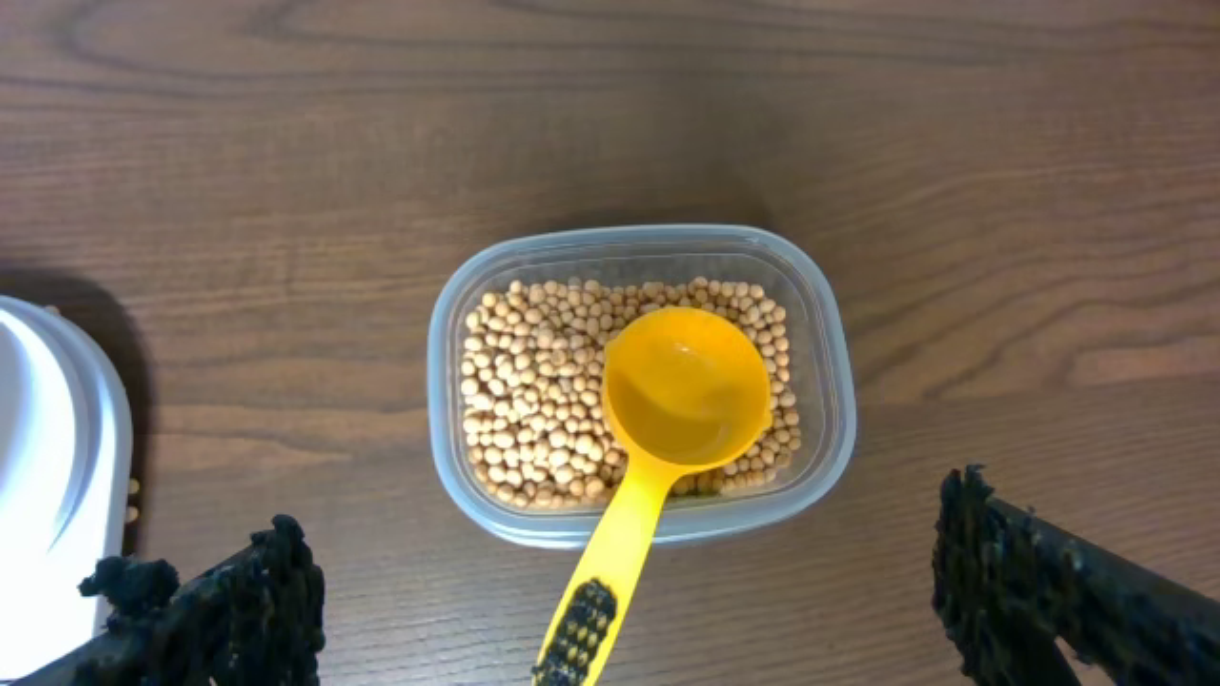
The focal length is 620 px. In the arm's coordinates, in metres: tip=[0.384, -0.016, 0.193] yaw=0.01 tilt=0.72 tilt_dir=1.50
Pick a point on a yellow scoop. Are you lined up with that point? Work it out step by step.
Yellow scoop: pixel (683, 380)
Spot straight below the gripper: (579, 542)
Gap right in the picture ≈ 0.042 m
Gap up in the picture ≈ 0.062 m
Picture right, in the arm's axes = (cos(yaw), sin(yaw)) = (cos(0.01), sin(0.01)) = (1.000, 0.010)
Picture up, in the arm's axes = (-sin(yaw), cos(yaw)) = (-0.010, 1.000)
Move = gap right · picture right + gap up · picture up = 0.042 · (1.000, 0.010) + 0.062 · (-0.010, 1.000) = (0.041, 0.062) m
New position = tip + move = (0.384, -0.016) + (0.041, 0.062) = (0.425, 0.046) m
Distance to move = √(0.041² + 0.062²) = 0.074 m
Lined up (within 0.02 m)? 0.074 ≥ 0.02, so no
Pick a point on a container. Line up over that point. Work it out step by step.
Container: pixel (624, 256)
Spot straight below the gripper: (579, 542)
Gap right in the picture ≈ 0.017 m
Gap up in the picture ≈ 0.112 m
Picture right, in the arm's axes = (cos(yaw), sin(yaw)) = (cos(0.01), sin(0.01)) = (1.000, 0.010)
Picture up, in the arm's axes = (-sin(yaw), cos(yaw)) = (-0.010, 1.000)
Move = gap right · picture right + gap up · picture up = 0.017 · (1.000, 0.010) + 0.112 · (-0.010, 1.000) = (0.016, 0.112) m
New position = tip + move = (0.384, -0.016) + (0.016, 0.112) = (0.400, 0.096) m
Distance to move = √(0.016² + 0.112²) = 0.113 m
Already lined up (within 0.02 m)? 0.113 ≥ 0.02, so no
